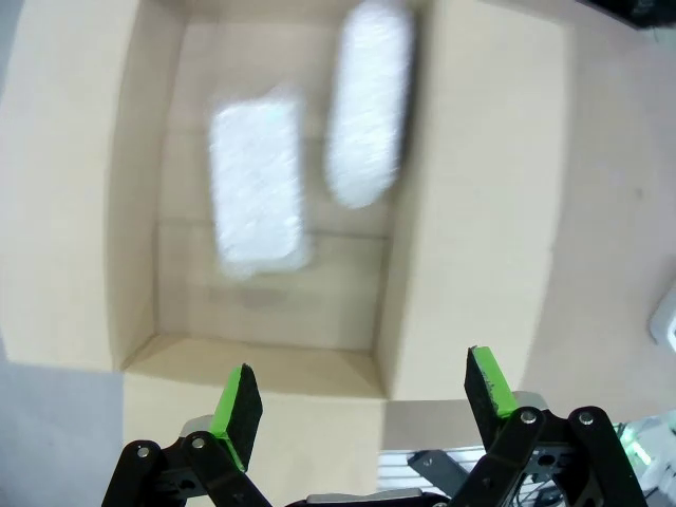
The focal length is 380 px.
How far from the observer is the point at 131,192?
0.315m

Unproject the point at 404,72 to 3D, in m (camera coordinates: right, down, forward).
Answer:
(0.056, -0.154, 0.289)

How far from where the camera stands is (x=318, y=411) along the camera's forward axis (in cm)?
31.6

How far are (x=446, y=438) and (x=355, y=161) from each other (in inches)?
14.40

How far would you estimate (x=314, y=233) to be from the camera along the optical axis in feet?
1.266

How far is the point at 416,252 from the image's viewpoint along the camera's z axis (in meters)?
0.287

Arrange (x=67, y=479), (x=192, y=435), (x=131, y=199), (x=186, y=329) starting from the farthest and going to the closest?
(x=67, y=479) > (x=186, y=329) > (x=131, y=199) > (x=192, y=435)

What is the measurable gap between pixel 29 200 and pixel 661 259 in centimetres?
76.2

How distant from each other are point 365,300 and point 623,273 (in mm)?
355

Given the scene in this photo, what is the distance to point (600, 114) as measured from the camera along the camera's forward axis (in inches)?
14.59

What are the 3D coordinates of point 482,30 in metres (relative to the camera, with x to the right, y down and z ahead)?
(0.116, -0.182, 0.252)

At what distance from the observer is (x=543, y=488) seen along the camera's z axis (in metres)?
0.648

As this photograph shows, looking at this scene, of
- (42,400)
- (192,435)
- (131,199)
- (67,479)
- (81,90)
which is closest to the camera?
(192,435)

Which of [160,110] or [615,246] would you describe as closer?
[160,110]

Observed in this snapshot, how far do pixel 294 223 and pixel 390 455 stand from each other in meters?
0.490

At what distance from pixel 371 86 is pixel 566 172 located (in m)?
0.263

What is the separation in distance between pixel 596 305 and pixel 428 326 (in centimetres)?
29.1

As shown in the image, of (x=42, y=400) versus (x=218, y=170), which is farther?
(x=42, y=400)

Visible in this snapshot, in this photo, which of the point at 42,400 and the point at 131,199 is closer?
the point at 131,199

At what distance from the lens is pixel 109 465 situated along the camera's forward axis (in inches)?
55.89

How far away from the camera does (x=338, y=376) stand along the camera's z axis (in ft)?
1.157

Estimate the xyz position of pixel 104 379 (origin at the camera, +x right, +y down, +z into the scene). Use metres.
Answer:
(-0.965, 0.504, 1.323)

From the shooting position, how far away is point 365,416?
0.316 meters
